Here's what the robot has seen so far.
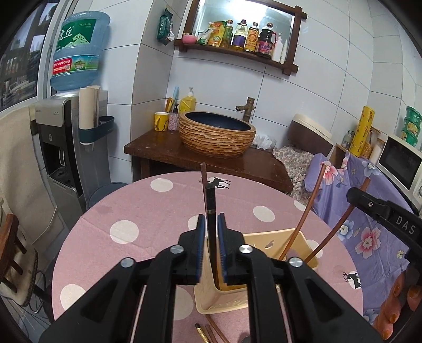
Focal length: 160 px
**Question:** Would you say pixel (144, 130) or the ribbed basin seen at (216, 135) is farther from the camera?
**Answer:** Pixel (144, 130).

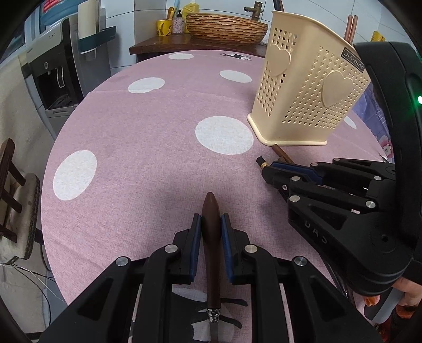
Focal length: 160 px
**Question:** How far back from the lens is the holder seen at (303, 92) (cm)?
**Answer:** Roughly 12.1 centimetres.

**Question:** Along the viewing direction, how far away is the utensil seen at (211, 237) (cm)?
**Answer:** Roughly 11.1 centimetres.

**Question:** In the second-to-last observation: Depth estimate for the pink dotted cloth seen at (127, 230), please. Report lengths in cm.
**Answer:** Roughly 31.5 centimetres.

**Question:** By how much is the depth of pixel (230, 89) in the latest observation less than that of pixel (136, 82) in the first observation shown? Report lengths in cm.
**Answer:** 33.4 centimetres.

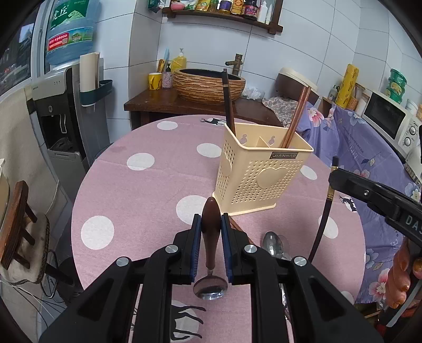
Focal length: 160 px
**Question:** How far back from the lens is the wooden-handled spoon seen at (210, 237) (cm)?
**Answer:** Roughly 11.8 centimetres.

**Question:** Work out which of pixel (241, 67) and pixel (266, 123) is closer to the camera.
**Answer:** Pixel (266, 123).

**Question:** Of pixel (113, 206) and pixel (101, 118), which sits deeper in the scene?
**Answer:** Pixel (101, 118).

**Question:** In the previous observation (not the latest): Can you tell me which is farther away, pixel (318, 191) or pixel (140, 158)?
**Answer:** Pixel (140, 158).

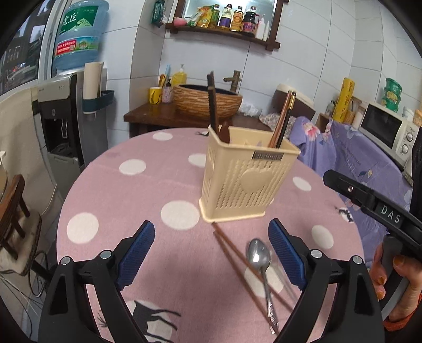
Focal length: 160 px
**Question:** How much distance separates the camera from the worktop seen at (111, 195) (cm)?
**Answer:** Roughly 28.1 centimetres.

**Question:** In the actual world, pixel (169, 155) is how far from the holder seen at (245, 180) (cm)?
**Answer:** Roughly 27.5 centimetres.

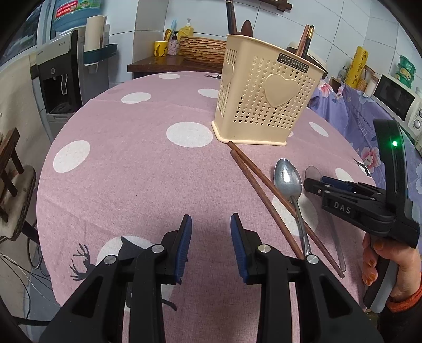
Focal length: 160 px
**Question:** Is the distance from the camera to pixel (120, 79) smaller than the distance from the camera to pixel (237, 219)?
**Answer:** Nope.

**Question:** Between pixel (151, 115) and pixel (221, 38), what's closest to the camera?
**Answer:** Pixel (151, 115).

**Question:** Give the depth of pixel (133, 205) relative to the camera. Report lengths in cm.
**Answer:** Roughly 14.4 centimetres.

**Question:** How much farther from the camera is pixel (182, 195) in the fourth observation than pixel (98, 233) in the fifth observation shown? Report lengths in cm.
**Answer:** 20.8 centimetres.

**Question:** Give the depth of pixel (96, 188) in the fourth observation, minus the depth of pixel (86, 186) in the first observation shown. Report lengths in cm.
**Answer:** -34.3 centimetres.

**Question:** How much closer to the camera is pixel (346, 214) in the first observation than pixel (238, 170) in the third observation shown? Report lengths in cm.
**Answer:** 7.6 centimetres.

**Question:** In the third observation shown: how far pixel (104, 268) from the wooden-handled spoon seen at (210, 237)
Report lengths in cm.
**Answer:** Roughly 19.6 centimetres.

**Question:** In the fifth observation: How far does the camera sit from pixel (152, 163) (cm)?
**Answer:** Roughly 18.4 centimetres.

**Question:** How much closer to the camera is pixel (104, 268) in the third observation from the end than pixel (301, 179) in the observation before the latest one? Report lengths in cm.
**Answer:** 29.6 centimetres.

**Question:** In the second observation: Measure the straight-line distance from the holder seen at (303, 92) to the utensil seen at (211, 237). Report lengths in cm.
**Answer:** Roughly 15.3 centimetres.

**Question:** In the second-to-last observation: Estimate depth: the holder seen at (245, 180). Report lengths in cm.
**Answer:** Roughly 23.3 centimetres.

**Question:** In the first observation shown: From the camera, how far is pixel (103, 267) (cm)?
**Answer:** Roughly 22.1 centimetres.

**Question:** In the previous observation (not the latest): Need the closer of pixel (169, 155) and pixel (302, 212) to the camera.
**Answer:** Pixel (302, 212).

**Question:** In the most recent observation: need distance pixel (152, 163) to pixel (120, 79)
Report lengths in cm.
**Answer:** Roughly 81.6 centimetres.

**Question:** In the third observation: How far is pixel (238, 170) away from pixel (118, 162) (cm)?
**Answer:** Roughly 29.8 centimetres.

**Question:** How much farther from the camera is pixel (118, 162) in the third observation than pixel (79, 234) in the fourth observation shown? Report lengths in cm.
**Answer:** 15.6 centimetres.

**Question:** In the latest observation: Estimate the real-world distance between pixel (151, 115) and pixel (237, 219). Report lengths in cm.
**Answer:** Roughly 23.7 centimetres.

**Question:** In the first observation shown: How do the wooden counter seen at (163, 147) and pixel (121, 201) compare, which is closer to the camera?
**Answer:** Pixel (121, 201).

